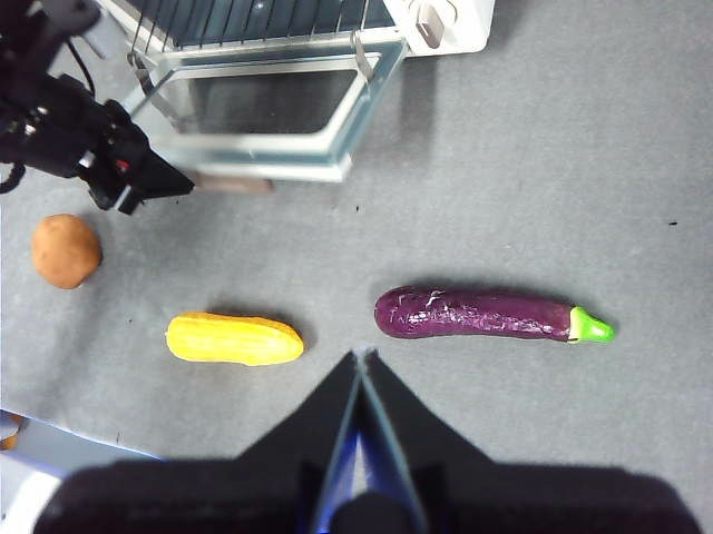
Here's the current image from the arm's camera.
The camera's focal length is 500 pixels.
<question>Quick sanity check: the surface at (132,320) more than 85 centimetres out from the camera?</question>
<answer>no</answer>
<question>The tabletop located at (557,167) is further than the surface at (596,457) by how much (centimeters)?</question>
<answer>5.3</answer>
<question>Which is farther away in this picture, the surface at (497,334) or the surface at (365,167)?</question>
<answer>surface at (365,167)</answer>
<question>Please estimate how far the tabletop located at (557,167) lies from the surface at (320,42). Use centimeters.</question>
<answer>23.4</answer>
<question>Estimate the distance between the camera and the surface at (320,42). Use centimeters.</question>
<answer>45.3</answer>
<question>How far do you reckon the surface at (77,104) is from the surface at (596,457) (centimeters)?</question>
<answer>43.4</answer>
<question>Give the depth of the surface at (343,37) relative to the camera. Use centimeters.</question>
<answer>43.8</answer>
